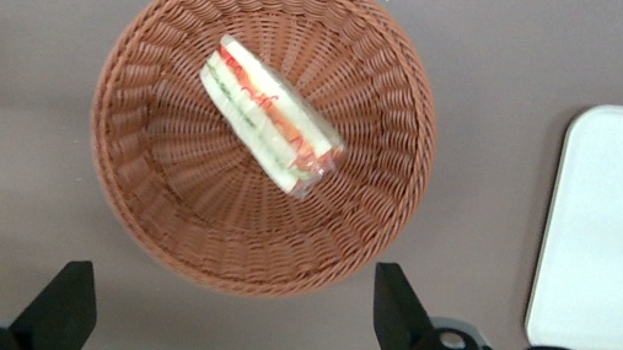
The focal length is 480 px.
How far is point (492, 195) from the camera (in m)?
0.473
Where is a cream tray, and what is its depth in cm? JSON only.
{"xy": [608, 235], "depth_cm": 47.8}
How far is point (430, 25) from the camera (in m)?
0.443
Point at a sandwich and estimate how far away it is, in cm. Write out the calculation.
Pixel: (268, 124)
Endpoints: (241, 140), (292, 89)
Apparent span = √((292 − 241)² + (140 − 89)²) = 72 px
Physical span ≈ 5.5 cm
Depth = focal length × physical span ÷ apparent span = 480 × 5.5 ÷ 72 = 36.7 cm
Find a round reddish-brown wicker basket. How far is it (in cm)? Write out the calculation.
Pixel: (160, 221)
Endpoints: (93, 140), (434, 117)
Apparent span = √((434 − 93)² + (140 − 117)²) = 342 px
Physical span ≈ 29.1 cm
Depth = focal length × physical span ÷ apparent span = 480 × 29.1 ÷ 342 = 40.8 cm
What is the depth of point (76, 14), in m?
0.442
